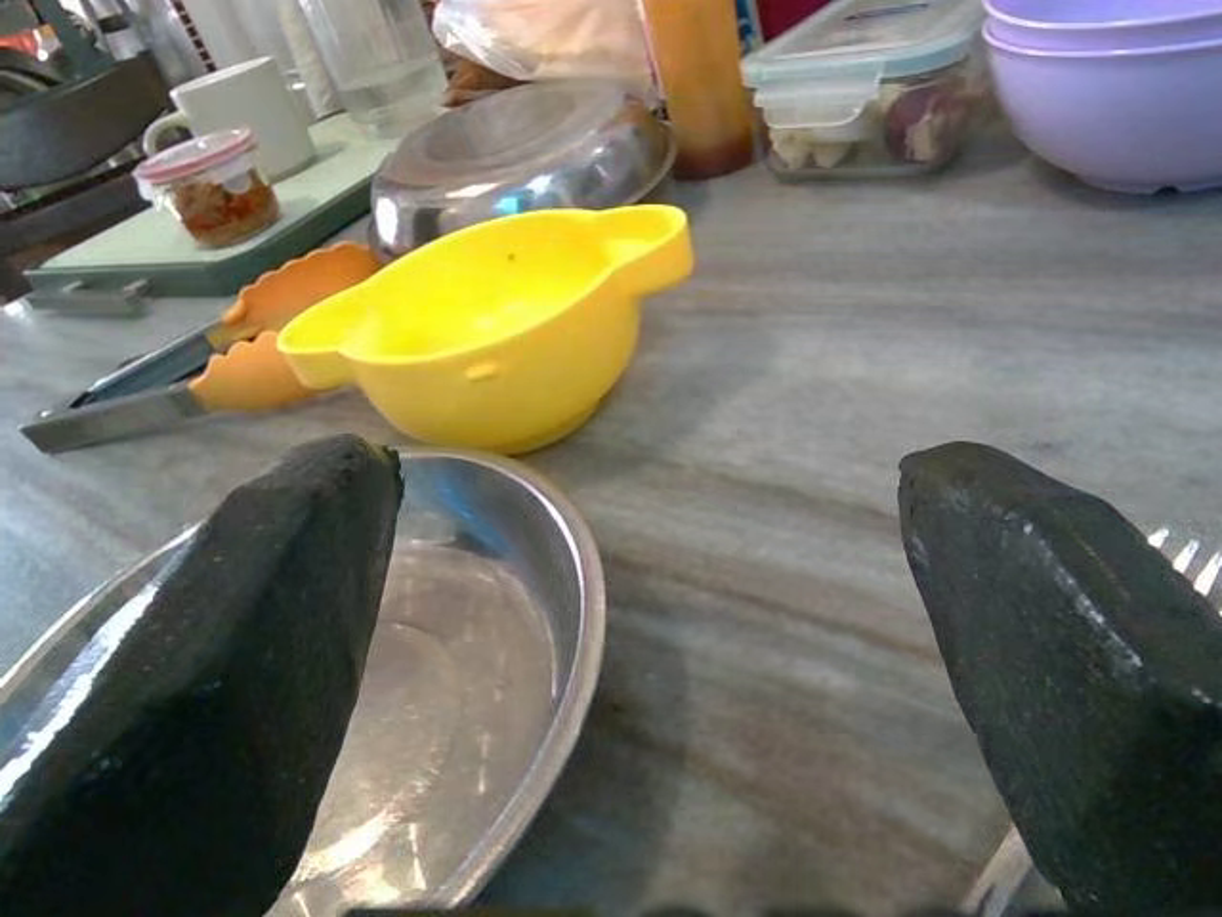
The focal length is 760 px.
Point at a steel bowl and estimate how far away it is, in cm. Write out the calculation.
Location: (541, 144)
Edges: (372, 192), (664, 124)
Apparent span = √((664 - 372)² + (192 - 124)²) = 300 px
True span ≈ 15.7 cm
Distance from the camera = focal length · true span / apparent span = 760 · 15.7 / 300 = 39.8 cm
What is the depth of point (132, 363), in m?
0.380
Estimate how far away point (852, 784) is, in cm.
14.8
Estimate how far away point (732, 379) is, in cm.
27.2
